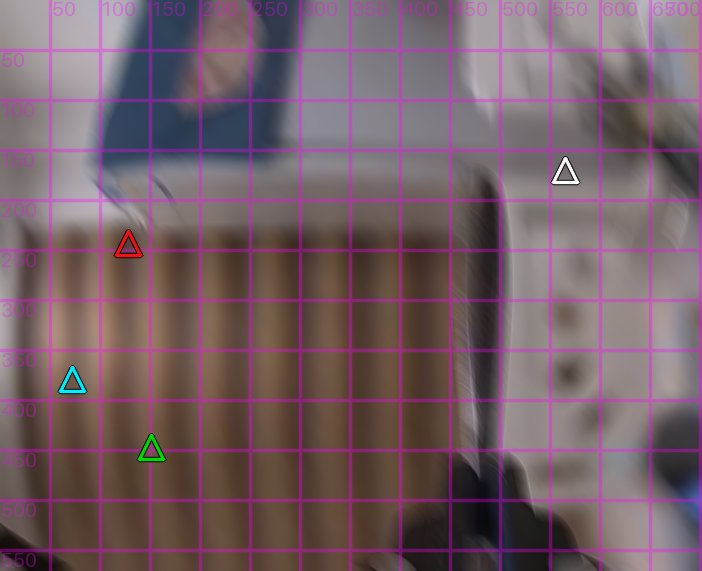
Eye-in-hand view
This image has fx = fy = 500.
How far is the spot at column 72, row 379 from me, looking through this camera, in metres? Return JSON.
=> {"value_m": 1.48}
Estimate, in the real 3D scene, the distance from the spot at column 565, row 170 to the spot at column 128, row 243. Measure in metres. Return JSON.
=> {"value_m": 1.33}
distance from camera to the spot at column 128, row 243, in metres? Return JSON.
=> {"value_m": 1.54}
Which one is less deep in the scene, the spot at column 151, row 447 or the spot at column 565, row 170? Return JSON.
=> {"value": "spot at column 565, row 170"}
